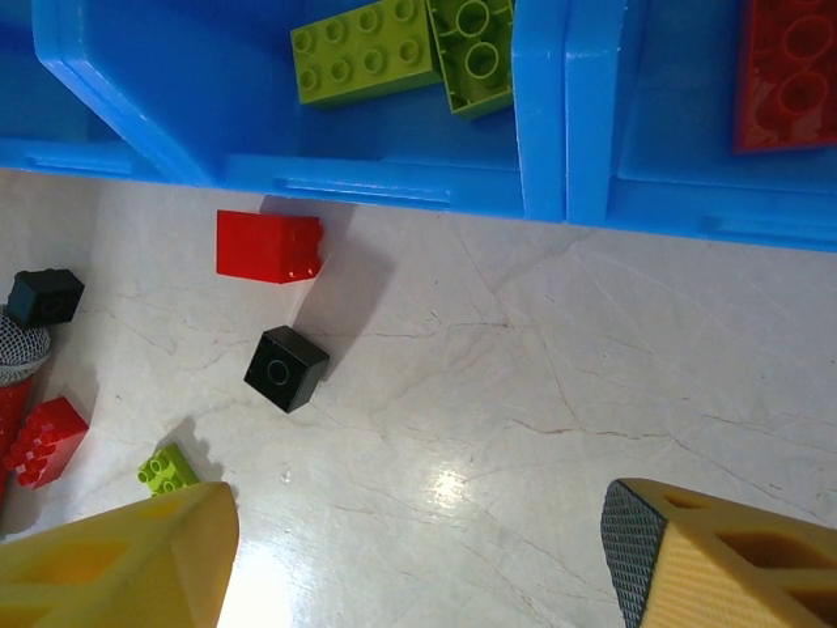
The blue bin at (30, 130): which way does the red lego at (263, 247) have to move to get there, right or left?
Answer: Left.
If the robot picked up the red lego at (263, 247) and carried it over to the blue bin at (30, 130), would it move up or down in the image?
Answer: Up.
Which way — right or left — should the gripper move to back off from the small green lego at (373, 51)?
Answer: Right.
